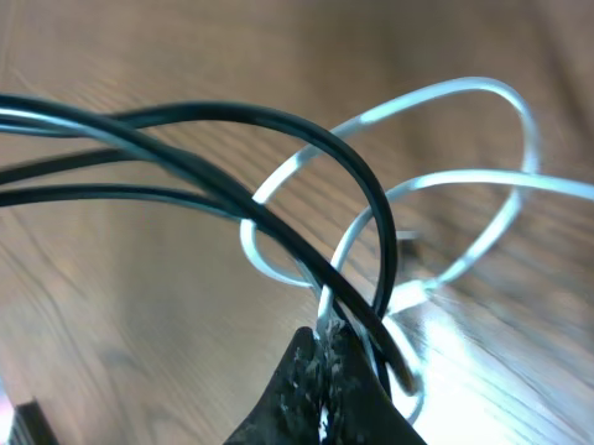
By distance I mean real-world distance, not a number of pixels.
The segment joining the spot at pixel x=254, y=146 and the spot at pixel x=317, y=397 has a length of 261 millimeters.
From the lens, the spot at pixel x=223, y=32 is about 338 millimeters away.
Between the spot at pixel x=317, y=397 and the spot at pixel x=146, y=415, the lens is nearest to the spot at pixel x=317, y=397.
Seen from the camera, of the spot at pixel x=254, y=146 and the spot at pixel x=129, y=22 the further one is the spot at pixel x=129, y=22.
